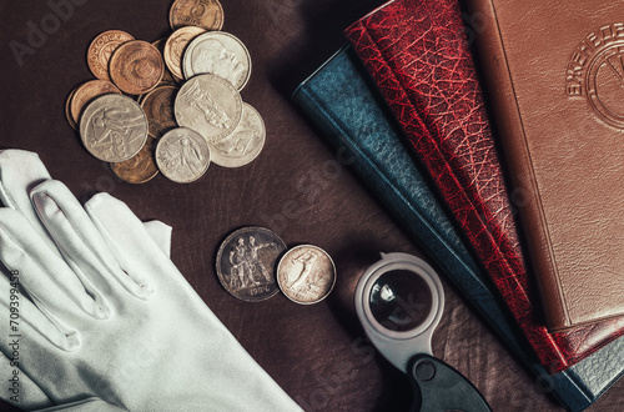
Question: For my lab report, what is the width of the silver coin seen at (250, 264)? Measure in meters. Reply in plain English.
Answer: To grasp the silver coin seen at (250, 264), the gripper must open about 0.03 m.

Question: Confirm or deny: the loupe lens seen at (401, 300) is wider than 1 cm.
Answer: Yes.

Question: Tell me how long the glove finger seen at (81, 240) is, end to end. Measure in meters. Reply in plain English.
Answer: In the real world, the longest dimension of the glove finger seen at (81, 240) is about 0.06 m.

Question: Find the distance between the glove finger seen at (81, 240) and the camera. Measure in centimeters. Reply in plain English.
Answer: The glove finger seen at (81, 240) lies at roughly 26 cm from the camera.

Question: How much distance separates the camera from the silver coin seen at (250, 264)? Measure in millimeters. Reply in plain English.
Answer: Relative to the camera, the silver coin seen at (250, 264) sits at a depth of 286 mm.

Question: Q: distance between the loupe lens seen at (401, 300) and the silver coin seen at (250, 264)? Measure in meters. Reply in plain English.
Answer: Going straight from the loupe lens seen at (401, 300) to the silver coin seen at (250, 264) covers 0.07 m.

